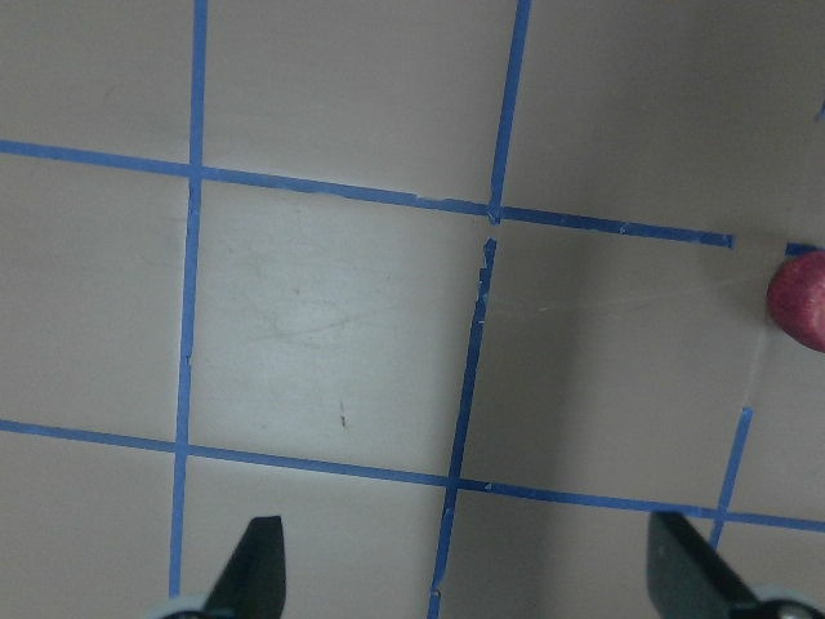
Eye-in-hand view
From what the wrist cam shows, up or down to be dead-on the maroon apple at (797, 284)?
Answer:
up
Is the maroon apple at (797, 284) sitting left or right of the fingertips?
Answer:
right
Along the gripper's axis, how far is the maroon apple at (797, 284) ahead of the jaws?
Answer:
around 29.9 centimeters
